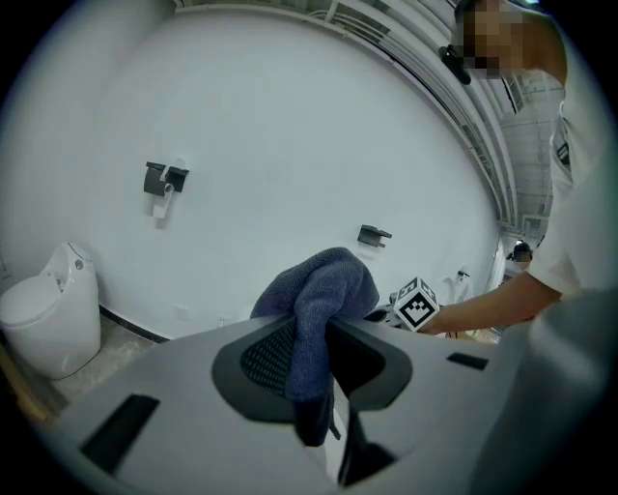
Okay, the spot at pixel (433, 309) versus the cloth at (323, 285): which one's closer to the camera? The cloth at (323, 285)
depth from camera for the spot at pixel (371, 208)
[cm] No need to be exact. About 81 centimeters
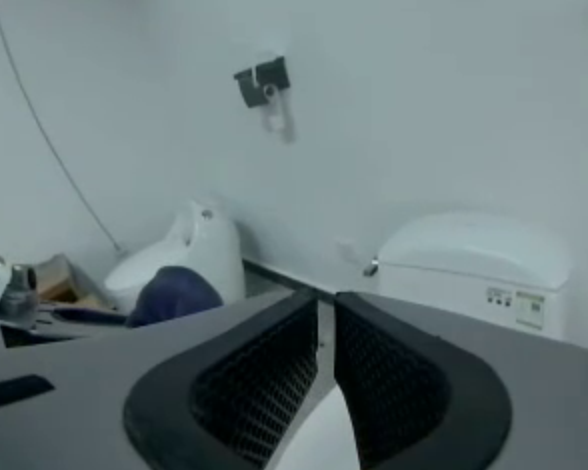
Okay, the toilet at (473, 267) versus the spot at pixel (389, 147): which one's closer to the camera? The toilet at (473, 267)
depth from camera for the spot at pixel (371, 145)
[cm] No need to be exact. About 83 centimeters
